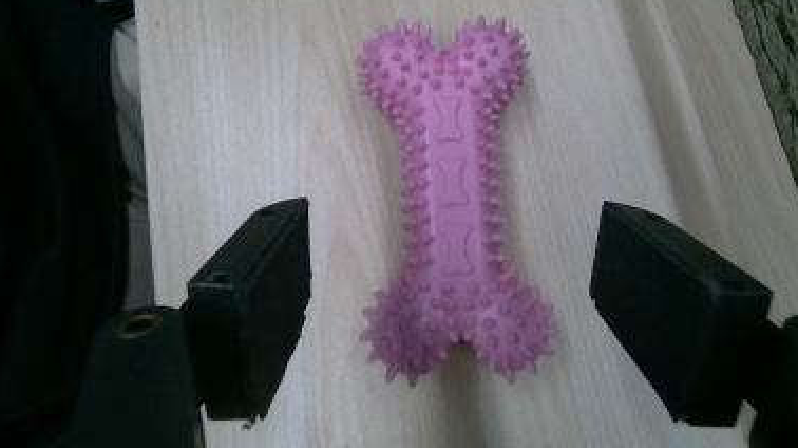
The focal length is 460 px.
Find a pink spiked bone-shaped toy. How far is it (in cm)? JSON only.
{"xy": [459, 299], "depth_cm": 13.4}
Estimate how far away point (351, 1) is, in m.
0.188
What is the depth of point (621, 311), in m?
0.089
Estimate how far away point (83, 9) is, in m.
0.292
